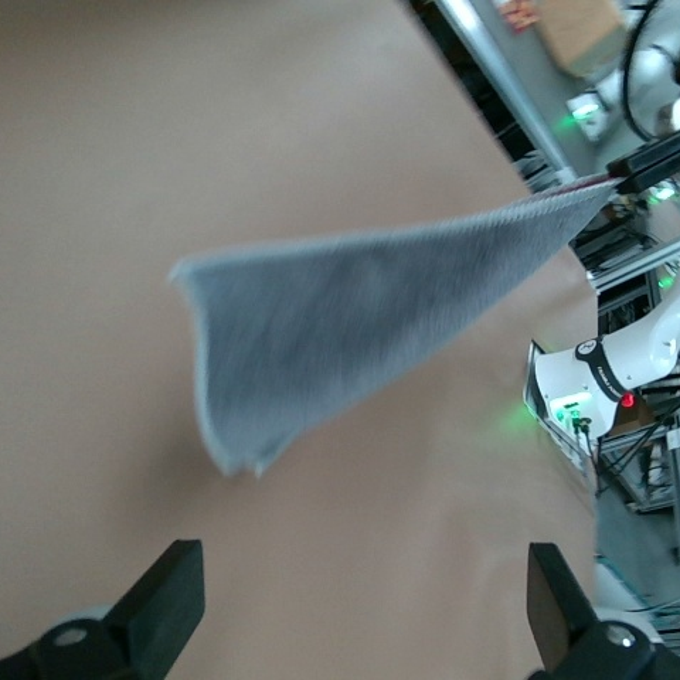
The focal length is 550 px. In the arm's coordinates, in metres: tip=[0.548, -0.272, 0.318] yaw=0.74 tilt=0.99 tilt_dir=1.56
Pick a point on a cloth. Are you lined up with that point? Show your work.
Cloth: pixel (308, 325)
Spot straight below the gripper: (26, 636)
Error right in the image ≈ 0.012 m
Error up in the image ≈ 0.119 m
Image right, in the arm's axes = (cos(yaw), sin(yaw)) = (cos(0.74), sin(0.74)) = (0.738, 0.674)
Image up, in the arm's axes = (-sin(yaw), cos(yaw)) = (-0.674, 0.738)
Move = error right × image right + error up × image up = 0.012 × (0.738, 0.674) + 0.119 × (-0.674, 0.738) = (-0.071, 0.096) m
New position = tip + move = (0.548, -0.272) + (-0.071, 0.096) = (0.477, -0.176) m
Length of the move = √((-0.071)² + 0.096²) = 0.119 m
Lined up (within 0.02 m)? 0.119 ≥ 0.02, so no
